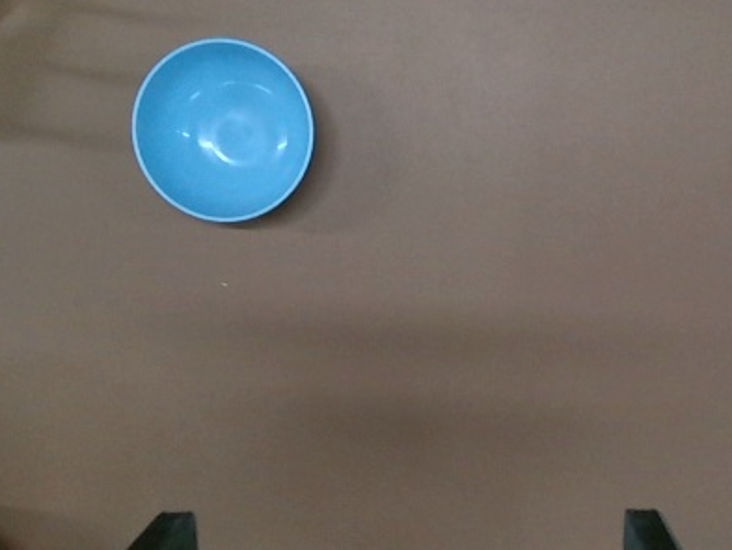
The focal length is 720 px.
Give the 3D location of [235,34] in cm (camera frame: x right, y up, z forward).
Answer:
(-10.3, 19.3, 59.1)

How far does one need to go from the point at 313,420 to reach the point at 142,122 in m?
0.28

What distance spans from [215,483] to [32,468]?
0.515 feet

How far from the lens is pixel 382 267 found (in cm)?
60.4

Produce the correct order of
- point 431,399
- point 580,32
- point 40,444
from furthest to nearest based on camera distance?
1. point 40,444
2. point 431,399
3. point 580,32

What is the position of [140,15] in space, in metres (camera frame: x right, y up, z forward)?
(-0.179, 0.208, 0.597)

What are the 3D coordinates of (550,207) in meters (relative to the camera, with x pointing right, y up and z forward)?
(0.153, 0.055, 0.582)

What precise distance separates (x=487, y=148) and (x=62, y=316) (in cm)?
38.1

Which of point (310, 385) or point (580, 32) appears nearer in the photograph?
point (580, 32)

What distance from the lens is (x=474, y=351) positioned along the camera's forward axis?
0.60 meters

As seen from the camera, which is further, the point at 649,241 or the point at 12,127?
the point at 12,127

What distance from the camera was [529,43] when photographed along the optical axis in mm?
565

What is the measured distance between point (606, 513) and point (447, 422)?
0.529ft

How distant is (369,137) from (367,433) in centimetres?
25.0

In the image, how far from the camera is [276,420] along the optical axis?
633 mm

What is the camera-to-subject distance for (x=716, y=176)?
56.2cm

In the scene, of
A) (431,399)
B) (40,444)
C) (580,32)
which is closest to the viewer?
(580,32)

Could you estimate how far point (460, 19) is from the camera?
1.867 ft

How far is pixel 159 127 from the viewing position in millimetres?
573

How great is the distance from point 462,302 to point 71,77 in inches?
14.44

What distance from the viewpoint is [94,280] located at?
633 millimetres

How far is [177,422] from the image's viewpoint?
642mm

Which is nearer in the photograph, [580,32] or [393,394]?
[580,32]
